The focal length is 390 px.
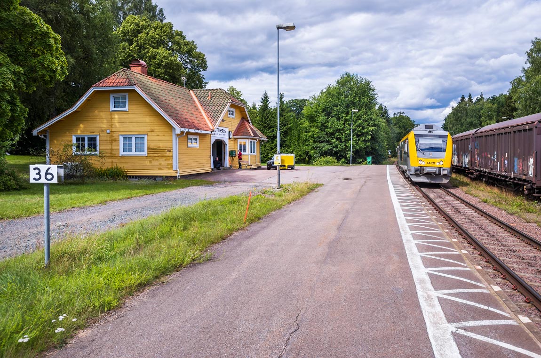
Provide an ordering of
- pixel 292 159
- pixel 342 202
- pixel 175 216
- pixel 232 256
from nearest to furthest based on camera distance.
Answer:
pixel 232 256, pixel 175 216, pixel 342 202, pixel 292 159

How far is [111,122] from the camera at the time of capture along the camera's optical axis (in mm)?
24578

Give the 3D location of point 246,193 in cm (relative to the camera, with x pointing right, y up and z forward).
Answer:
(-101, -60, 1658)

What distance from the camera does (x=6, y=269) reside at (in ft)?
18.7

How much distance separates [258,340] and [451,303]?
99.1 inches

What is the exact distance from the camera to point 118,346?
3.74 metres

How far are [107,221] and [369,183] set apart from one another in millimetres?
15518

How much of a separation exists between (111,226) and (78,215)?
89.9 inches

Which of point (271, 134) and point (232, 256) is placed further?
point (271, 134)

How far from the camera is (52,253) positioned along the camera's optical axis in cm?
640

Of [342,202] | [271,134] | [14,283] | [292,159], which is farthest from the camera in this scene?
[271,134]

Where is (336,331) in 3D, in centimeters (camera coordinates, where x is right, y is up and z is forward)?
(67, -156, 399)

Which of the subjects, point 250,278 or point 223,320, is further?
point 250,278

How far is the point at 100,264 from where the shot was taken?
20.4 feet

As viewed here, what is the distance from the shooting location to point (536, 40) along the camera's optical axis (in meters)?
44.8

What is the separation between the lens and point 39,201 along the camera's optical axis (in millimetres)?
13523

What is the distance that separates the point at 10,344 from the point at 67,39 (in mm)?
31910

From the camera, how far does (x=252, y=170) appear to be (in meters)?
32.3

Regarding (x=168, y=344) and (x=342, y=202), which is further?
(x=342, y=202)

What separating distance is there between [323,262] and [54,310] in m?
4.02

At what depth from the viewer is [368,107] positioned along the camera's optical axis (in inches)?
2470

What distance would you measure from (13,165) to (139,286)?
30.1 meters

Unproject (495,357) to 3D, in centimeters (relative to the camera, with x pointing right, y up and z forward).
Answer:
(201, -160, 350)
